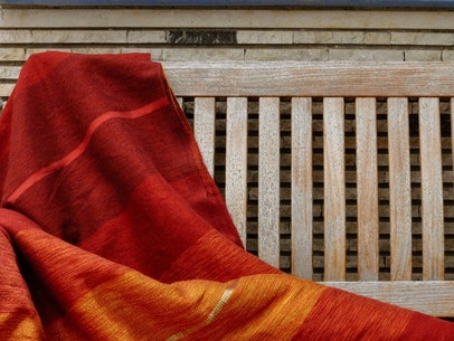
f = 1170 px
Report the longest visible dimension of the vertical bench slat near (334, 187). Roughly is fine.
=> roughly 0.3 m
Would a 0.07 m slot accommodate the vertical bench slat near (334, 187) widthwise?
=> yes
